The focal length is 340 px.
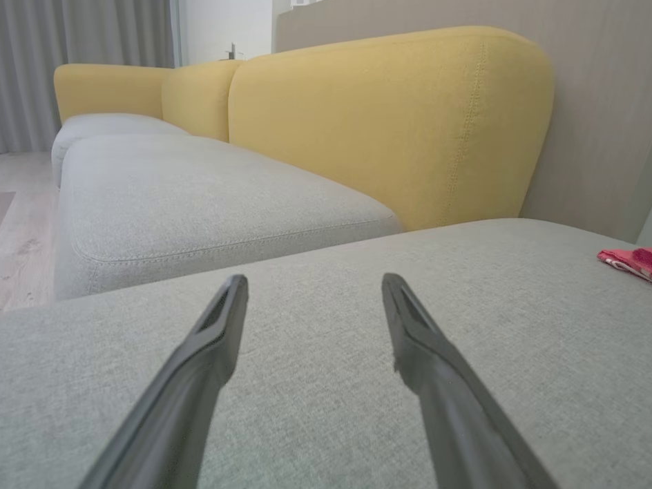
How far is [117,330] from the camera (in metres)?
0.20

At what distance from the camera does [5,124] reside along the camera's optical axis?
2.52 metres

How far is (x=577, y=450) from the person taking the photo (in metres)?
0.14

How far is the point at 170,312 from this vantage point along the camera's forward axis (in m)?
0.22

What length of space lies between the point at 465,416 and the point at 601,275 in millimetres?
368

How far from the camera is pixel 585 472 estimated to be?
13.2cm

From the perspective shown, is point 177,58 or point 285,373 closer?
point 285,373

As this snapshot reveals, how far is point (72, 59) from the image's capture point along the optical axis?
2.66 m

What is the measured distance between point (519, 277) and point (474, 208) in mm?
396

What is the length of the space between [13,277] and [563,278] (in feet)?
4.21

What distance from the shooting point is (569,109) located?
726 mm

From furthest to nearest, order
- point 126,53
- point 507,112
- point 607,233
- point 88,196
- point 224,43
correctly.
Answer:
1. point 126,53
2. point 224,43
3. point 607,233
4. point 507,112
5. point 88,196

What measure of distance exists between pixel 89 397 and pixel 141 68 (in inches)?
110.75

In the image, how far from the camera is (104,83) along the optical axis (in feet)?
7.33

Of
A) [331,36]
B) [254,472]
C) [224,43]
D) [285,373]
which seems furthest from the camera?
[224,43]

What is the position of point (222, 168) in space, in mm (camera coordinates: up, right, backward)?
(164, -221, -720)

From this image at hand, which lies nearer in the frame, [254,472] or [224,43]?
[254,472]

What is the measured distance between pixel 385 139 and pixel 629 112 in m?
0.46

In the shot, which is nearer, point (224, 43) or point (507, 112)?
point (507, 112)

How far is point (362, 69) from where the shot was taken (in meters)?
0.78

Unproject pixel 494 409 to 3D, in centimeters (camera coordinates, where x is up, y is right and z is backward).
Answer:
(-3.1, 3.1, -6.1)

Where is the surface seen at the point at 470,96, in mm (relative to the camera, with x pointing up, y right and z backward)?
(256, 250, -596)

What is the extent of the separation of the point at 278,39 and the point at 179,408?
6.118 feet
